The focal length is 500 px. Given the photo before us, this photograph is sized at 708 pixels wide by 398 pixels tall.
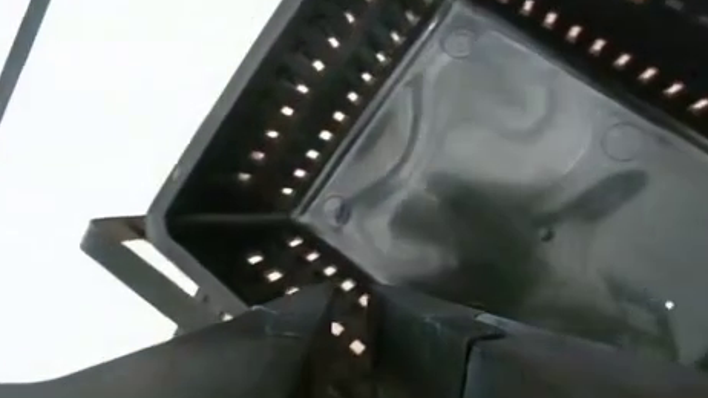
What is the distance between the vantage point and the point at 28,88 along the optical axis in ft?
1.17

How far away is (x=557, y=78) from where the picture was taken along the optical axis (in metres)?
0.24

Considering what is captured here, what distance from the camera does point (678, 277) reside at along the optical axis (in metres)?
0.23

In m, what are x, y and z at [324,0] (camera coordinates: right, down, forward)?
(-0.012, -0.076, 0.193)

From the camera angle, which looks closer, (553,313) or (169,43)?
(553,313)

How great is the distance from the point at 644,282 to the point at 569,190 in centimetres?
5.1

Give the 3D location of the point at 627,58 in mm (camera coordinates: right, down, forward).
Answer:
(117, -60, 228)

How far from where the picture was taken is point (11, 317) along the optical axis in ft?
1.15

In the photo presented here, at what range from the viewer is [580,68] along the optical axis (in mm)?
242

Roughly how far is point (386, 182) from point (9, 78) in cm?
31.4

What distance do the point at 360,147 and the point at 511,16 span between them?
94 mm

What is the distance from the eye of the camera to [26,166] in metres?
0.35

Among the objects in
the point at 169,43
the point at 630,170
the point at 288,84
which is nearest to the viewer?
the point at 288,84

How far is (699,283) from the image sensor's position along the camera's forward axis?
22.6cm

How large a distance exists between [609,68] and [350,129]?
0.12 metres

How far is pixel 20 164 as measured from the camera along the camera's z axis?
356mm

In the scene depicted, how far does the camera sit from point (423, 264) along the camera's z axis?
25.4 cm

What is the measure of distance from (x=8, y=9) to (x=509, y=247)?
1.331 ft

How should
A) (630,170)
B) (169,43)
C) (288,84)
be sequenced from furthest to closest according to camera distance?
(169,43) > (630,170) > (288,84)

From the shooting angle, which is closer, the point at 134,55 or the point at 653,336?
the point at 653,336

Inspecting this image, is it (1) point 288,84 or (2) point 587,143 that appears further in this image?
(2) point 587,143

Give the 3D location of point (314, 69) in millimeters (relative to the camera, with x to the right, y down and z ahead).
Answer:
(-17, -55, 213)

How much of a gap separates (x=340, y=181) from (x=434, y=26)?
91 millimetres
